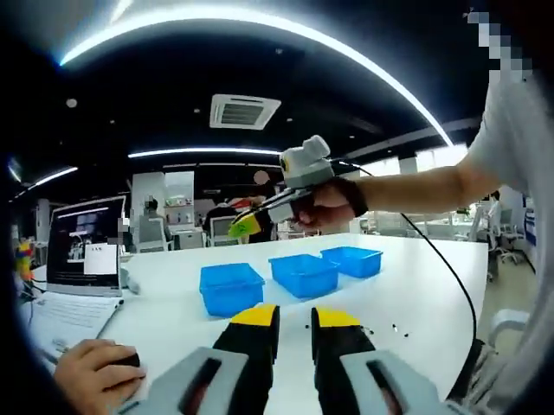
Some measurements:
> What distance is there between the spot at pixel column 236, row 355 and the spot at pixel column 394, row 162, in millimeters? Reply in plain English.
The estimated distance from the spot at pixel column 394, row 162 to the spot at pixel column 236, row 355 is 5517 millimeters.
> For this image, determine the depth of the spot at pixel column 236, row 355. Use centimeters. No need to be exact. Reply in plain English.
From the lens, the spot at pixel column 236, row 355 is about 5 centimeters away.
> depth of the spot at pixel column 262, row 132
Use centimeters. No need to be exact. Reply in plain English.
The distance between the lens and the spot at pixel column 262, row 132 is 320 centimeters.
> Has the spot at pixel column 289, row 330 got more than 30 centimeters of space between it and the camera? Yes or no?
No.
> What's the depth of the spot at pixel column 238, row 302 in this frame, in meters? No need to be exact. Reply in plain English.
Seen from the camera, the spot at pixel column 238, row 302 lies at a depth of 0.29 meters.
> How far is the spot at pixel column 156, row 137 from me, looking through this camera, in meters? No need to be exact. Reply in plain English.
The distance from the camera to the spot at pixel column 156, row 137 is 2.37 meters.
